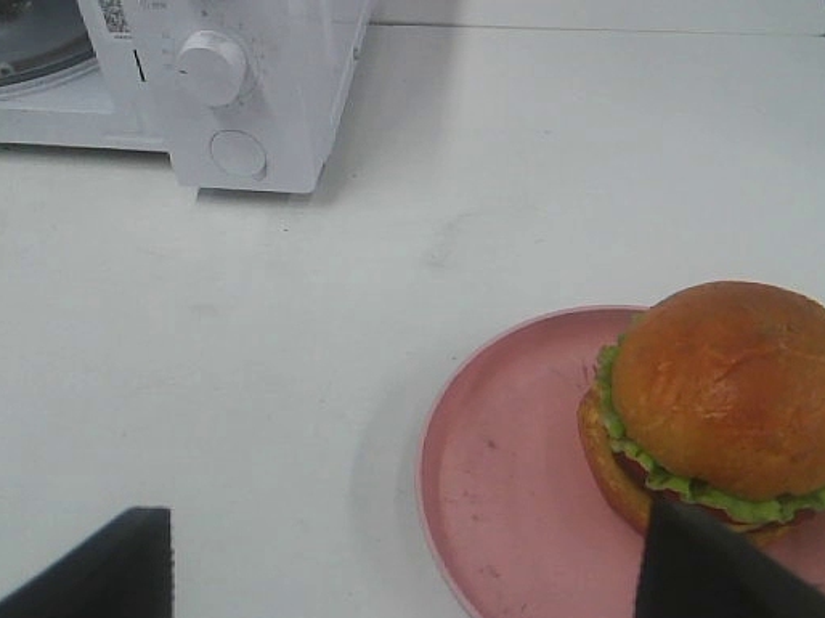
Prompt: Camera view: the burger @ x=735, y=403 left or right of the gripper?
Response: right

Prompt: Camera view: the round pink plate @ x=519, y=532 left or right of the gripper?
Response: right

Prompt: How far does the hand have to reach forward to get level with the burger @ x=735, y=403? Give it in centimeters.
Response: 18.4 centimeters

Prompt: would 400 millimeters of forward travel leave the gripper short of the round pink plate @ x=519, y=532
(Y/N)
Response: N

